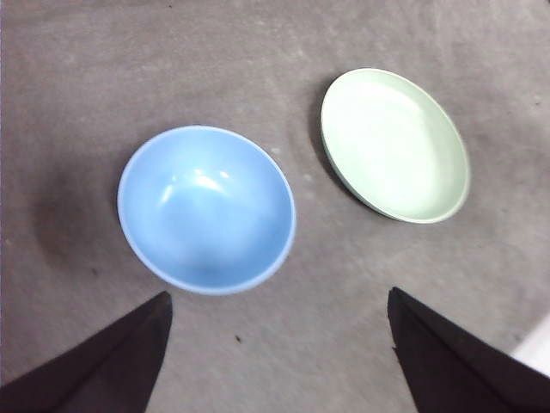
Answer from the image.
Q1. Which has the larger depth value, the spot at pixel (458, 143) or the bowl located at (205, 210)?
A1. spot at pixel (458, 143)

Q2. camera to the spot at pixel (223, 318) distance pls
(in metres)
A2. 0.325

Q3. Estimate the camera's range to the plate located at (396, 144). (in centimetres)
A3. 47.7

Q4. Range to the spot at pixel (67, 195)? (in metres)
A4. 0.315

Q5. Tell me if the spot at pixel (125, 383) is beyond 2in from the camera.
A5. yes

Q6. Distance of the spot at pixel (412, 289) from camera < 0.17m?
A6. no

